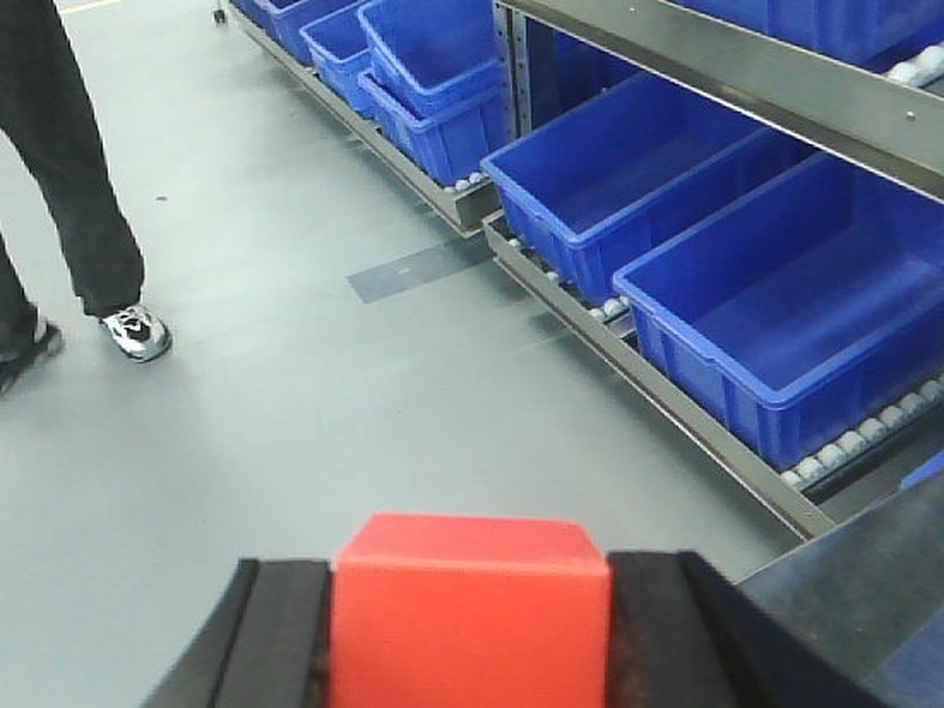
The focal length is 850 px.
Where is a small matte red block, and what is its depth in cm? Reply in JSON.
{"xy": [468, 652], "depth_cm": 9.8}
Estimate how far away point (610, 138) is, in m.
1.588
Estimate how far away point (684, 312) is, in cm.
128.9
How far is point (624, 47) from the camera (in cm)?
104.4
